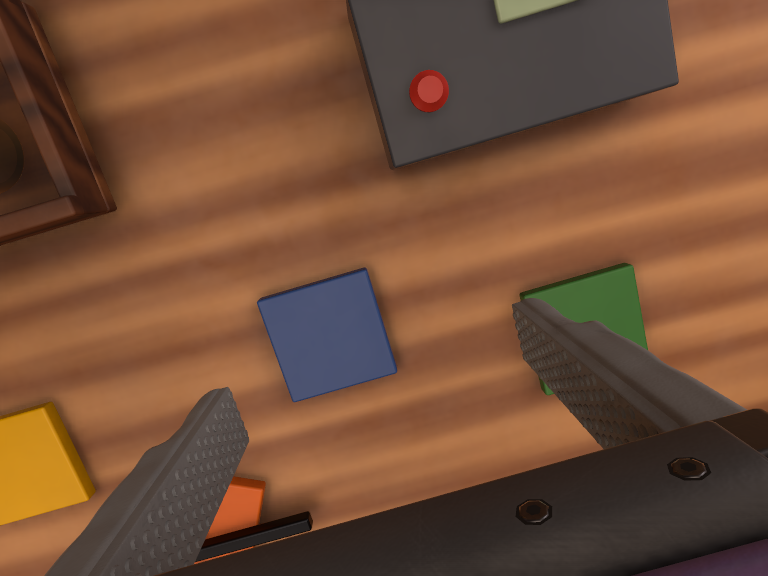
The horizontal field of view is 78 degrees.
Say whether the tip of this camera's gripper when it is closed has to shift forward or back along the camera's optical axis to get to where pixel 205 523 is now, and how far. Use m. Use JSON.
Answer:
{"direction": "back", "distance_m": 0.046}

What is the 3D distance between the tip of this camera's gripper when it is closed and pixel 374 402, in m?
0.187

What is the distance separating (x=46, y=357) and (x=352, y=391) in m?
0.222

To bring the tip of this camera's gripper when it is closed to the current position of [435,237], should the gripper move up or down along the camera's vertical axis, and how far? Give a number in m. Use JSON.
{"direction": "up", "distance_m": 0.068}

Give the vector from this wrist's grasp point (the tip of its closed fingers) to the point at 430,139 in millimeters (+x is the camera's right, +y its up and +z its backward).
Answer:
(29, 118, -91)

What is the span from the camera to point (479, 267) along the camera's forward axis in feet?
1.123

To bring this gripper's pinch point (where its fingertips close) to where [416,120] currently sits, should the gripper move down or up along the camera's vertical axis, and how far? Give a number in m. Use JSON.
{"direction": "up", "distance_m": 0.128}

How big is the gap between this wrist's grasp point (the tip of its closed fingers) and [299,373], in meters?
0.172

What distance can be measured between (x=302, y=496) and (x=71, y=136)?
300mm

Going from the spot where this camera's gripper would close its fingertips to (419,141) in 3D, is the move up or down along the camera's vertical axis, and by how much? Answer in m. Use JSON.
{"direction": "up", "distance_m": 0.117}

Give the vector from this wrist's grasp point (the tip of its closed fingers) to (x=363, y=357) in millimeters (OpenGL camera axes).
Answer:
(-12, -17, -159)

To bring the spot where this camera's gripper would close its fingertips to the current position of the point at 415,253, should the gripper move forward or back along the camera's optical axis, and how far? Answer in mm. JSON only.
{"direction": "forward", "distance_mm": 156}

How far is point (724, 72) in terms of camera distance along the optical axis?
0.320m

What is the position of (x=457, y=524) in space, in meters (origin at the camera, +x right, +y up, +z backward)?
(0.010, -0.032, -0.064)

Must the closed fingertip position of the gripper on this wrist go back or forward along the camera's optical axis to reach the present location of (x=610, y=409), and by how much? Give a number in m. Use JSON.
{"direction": "back", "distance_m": 0.075}

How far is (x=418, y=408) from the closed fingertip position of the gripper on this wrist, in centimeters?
19.3

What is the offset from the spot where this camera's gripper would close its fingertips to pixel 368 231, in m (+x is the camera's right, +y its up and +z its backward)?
(-0.008, 0.072, -0.151)

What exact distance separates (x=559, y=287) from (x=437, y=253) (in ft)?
0.291

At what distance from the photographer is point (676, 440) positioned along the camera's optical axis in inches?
2.66

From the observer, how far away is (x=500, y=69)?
26.7 cm
